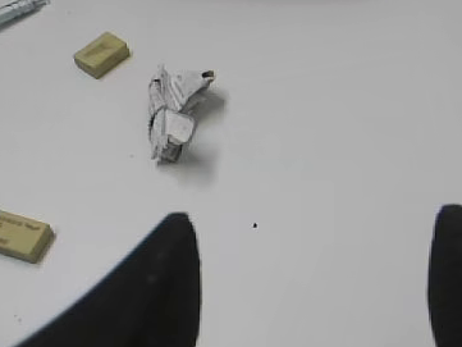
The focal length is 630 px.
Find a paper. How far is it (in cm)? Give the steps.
Location: (174, 96)
Opposite edges: (153, 157), (186, 71)
Size in the image = √((186 − 153)² + (157 − 71)²) = 92 px
Physical size ≈ 6.2 cm
Distance = focal length × physical size / size in the image = 630 × 6.2 / 92 = 42.5 cm
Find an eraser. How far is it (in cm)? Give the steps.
Location: (12, 234)
Opposite edges: (11, 255), (22, 217)
Size in the image = √((22 − 11)² + (255 − 217)²) = 40 px
Physical size ≈ 2.2 cm
Distance = focal length × physical size / size in the image = 630 × 2.2 / 40 = 34.6 cm
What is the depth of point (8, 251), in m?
0.35
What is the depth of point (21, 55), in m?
0.45
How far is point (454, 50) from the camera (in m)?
0.47
